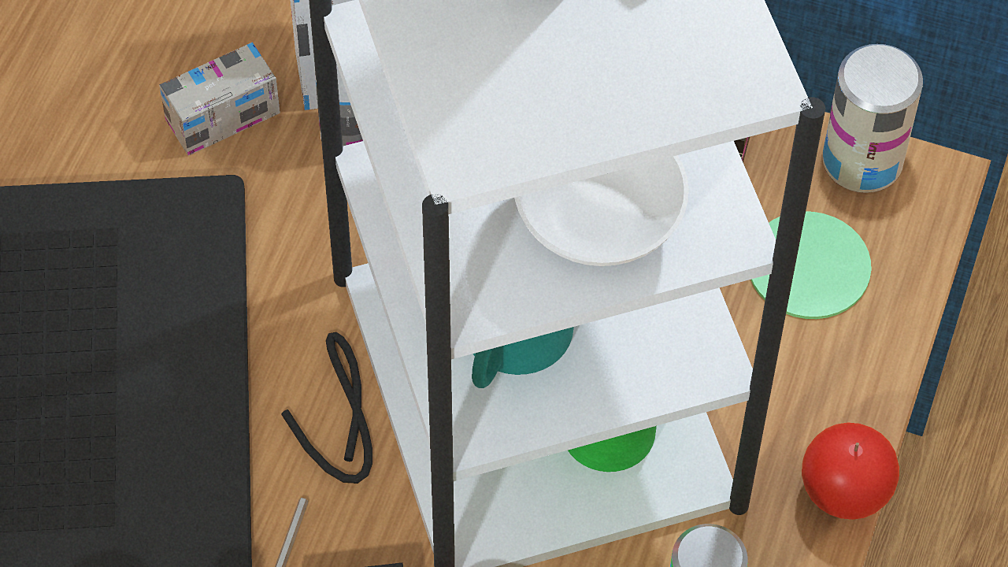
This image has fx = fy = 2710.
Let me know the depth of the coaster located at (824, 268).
2.16 m
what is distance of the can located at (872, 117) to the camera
2.10 m
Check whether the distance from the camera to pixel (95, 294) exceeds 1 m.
Yes
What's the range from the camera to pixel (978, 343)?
3.02 m
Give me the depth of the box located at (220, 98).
2.18 m
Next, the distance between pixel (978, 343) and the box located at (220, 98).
1.16 m
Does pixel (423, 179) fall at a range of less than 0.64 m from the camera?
No
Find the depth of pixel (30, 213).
2.17 m
